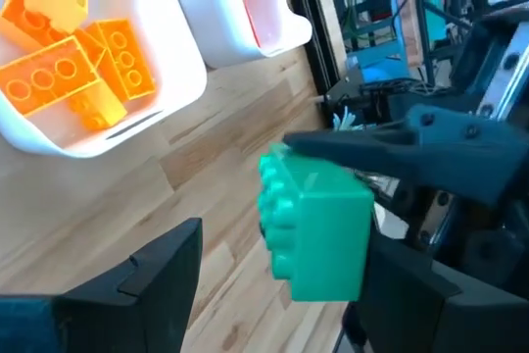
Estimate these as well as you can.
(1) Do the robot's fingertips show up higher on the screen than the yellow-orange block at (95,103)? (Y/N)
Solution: N
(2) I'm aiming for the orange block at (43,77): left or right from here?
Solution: left
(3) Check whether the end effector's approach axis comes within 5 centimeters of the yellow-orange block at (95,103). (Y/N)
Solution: N
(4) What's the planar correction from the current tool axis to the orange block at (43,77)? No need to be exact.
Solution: 15 centimeters to the left; 5 centimeters up
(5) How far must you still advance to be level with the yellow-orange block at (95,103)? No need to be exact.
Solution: 15 centimeters
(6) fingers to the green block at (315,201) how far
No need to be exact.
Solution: 3 centimeters
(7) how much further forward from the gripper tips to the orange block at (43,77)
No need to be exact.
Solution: 13 centimeters
